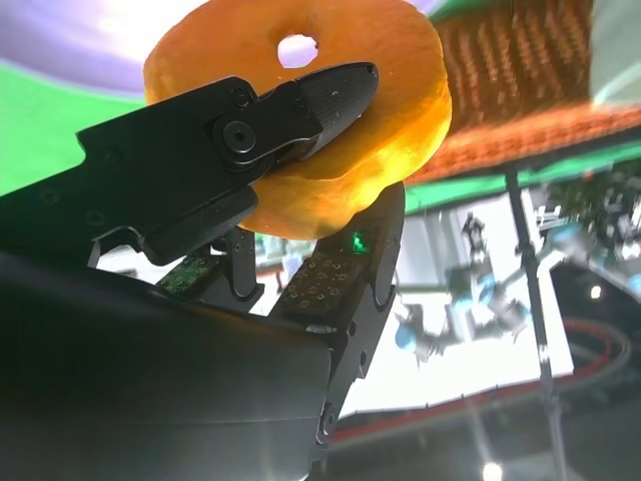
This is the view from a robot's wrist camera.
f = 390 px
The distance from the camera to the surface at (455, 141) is 226mm.
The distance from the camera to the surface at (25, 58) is 182mm.
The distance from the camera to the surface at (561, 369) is 1877mm.
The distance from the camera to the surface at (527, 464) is 3123mm.
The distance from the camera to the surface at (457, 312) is 1721mm.
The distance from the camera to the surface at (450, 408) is 3312mm.
